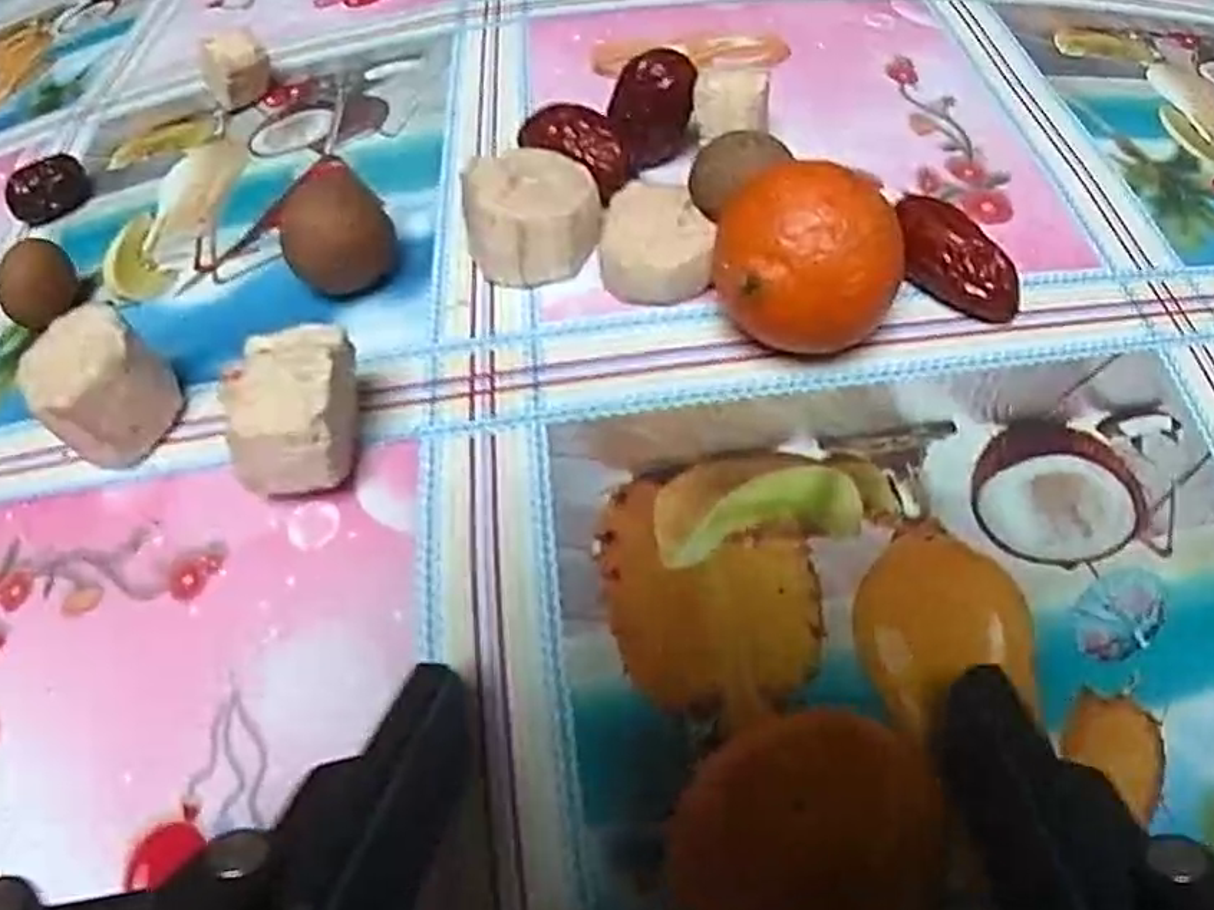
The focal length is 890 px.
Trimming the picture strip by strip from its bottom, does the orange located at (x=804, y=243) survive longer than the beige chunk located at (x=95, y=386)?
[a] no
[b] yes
[b]
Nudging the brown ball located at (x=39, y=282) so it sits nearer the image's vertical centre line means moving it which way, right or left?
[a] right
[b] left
[a]
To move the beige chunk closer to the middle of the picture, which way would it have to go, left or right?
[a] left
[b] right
[b]
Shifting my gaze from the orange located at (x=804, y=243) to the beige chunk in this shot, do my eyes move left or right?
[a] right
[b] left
[b]
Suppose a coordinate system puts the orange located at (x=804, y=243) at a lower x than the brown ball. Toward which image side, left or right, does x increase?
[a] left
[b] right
[a]
